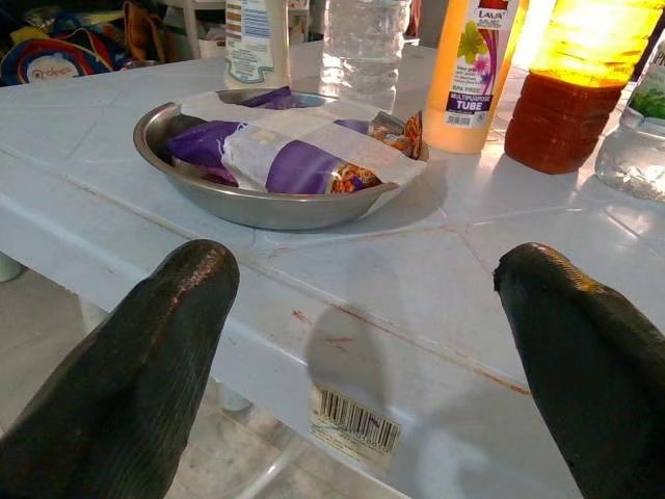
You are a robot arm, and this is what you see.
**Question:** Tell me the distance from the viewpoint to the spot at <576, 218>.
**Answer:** Relative to the camera, the spot at <576, 218> sits at a depth of 10.5 inches.

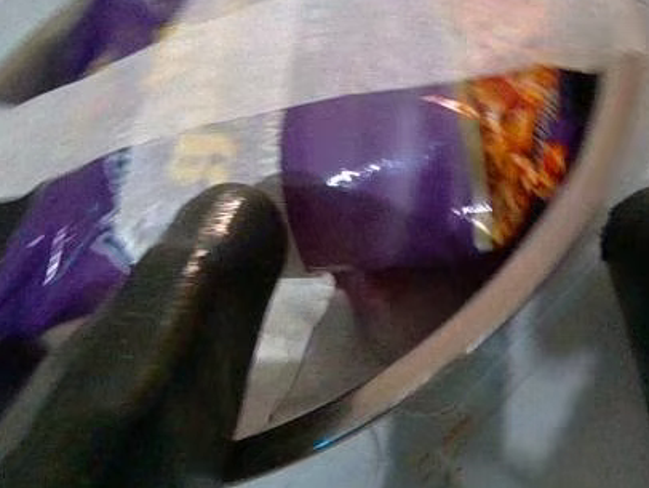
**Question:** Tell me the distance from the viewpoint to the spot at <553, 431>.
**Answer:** Relative to the camera, the spot at <553, 431> sits at a depth of 3.8 inches.

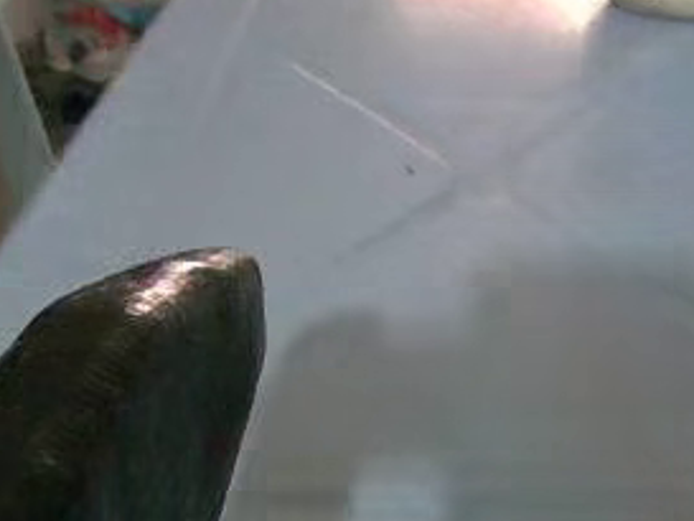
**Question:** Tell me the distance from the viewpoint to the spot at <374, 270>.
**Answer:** Relative to the camera, the spot at <374, 270> sits at a depth of 8.2 inches.

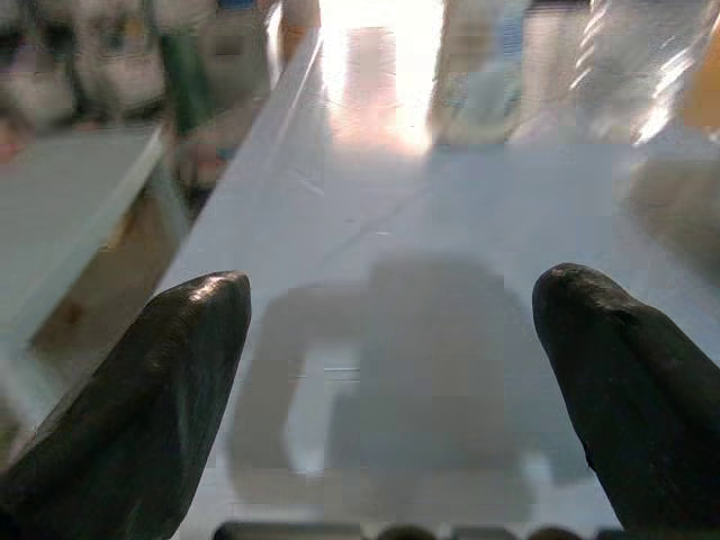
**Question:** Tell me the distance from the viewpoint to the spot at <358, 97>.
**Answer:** Relative to the camera, the spot at <358, 97> sits at a depth of 15.4 inches.

